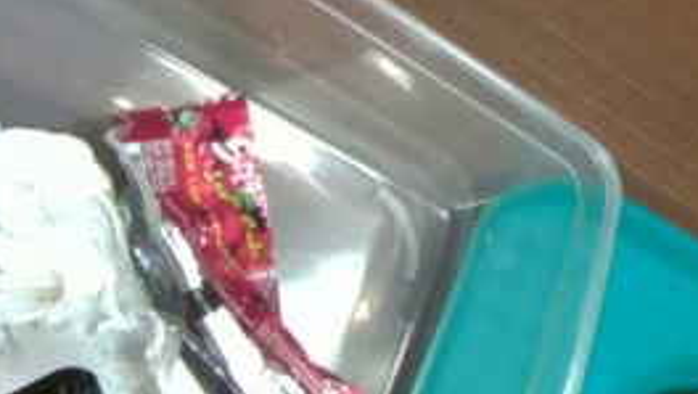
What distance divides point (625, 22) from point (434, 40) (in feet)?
0.69

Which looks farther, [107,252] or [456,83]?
[107,252]

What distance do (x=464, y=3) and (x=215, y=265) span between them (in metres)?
0.18

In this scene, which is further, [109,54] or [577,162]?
[109,54]

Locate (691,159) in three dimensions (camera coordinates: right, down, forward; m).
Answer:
(0.185, -0.019, 0.442)

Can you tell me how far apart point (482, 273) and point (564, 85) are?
11.9cm

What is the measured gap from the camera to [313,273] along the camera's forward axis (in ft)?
1.14

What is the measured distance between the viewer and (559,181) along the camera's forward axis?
0.31m

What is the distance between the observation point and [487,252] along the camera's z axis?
356 millimetres

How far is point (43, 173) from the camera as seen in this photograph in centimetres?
30.0

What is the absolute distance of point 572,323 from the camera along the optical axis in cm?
27.5

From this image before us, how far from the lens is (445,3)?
39.7cm

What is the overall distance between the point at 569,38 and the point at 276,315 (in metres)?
0.21

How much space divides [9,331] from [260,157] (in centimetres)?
10.2

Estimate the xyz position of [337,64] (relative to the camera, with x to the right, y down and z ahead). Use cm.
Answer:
(-0.3, -4.7, 30.7)

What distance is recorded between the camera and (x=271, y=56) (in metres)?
0.32

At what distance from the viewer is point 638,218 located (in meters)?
0.40

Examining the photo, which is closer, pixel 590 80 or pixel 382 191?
pixel 382 191

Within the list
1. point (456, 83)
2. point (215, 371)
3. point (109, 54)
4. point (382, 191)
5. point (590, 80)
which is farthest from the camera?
point (590, 80)

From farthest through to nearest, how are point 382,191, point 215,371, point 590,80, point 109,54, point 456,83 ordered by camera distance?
point 590,80, point 382,191, point 109,54, point 215,371, point 456,83

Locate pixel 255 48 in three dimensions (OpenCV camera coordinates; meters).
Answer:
(-0.033, -0.054, 0.322)

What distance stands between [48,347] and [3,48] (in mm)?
102

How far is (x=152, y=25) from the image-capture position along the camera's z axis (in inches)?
12.96
